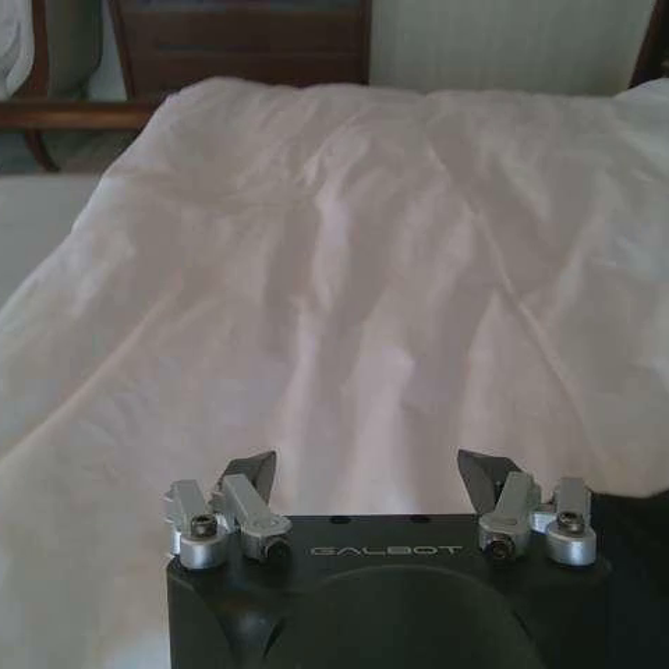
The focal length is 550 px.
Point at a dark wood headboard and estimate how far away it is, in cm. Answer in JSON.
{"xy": [174, 42], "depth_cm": 241.6}
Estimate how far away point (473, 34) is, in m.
2.89
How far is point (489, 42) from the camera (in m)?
2.92
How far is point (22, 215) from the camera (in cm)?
105.8
